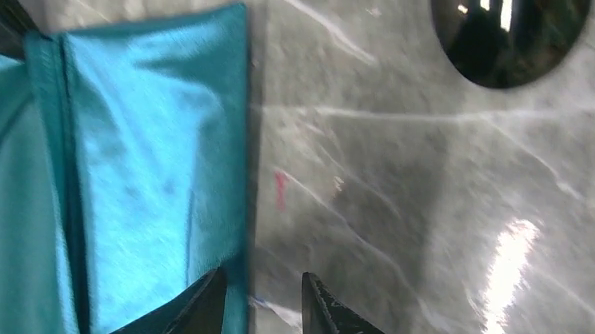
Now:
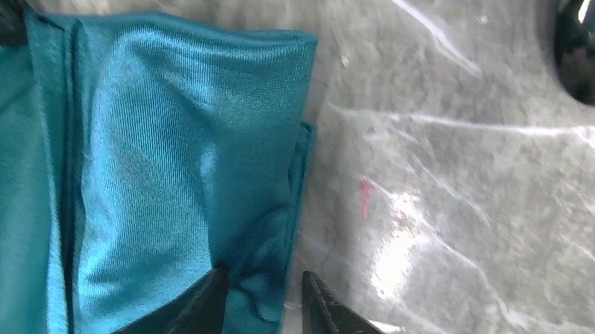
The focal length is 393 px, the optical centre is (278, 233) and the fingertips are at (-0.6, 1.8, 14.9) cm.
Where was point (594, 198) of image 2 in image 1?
[512, 189]
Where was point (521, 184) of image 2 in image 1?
[429, 174]
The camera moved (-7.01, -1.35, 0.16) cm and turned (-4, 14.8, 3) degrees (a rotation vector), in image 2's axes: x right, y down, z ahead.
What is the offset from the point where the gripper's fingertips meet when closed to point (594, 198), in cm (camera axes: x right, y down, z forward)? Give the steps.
In image 1: (512, 189)
Lens distortion: small
With the camera's turn undone = (512, 189) rotated by (4, -14.8, -3) degrees = (389, 158)
Shift in x = 389 − 594 = -205 px
Pixels from centre = 389 − 278 = 111 px
Depth = (focal length × move right − pixels from centre × move ahead) / shift = (393 × (-7.01) − 111 × 0.16) / (-205) = (-2754.93 − 17.76) / (-205) = -2772.69 / (-205) = 13.5 cm
Right of the camera = (x − centre x) × depth / focal length = (594 − 278) × 13.5 / 393 = 10.9 cm
Down from the camera = (y − centre y) × depth / focal length = (198 − 233) × 13.5 / 393 = -1.2 cm
Offset = (right, down, depth) − fingertips = (10.9, -1.2, 13.5) − (-0.6, 1.8, 14.9) = (11.5, -3.0, -1.4) cm
Between the fingers? no
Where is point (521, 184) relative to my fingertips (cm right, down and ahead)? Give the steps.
In image 1: (429, 174)
Lens distortion: small
With the camera's turn undone = (429, 174) rotated by (4, -14.8, -3) degrees = (318, 145)
Shift in x = 318 − 521 = -203 px
Pixels from centre = 318 − 278 = 40 px
Depth = (focal length × move right − pixels from centre × move ahead) / shift = (393 × (-7.01) − 40 × 0.16) / (-203) = (-2754.93 − 6.4) / (-203) = -2761.33 / (-203) = 13.6 cm
Right of the camera = (x − centre x) × depth / focal length = (521 − 278) × 13.6 / 393 = 8.4 cm
Down from the camera = (y − centre y) × depth / focal length = (184 − 233) × 13.6 / 393 = -1.7 cm
Offset = (right, down, depth) − fingertips = (8.4, -1.7, 13.6) − (-0.6, 1.8, 14.9) = (9.0, -3.5, -1.3) cm
Between the fingers? no
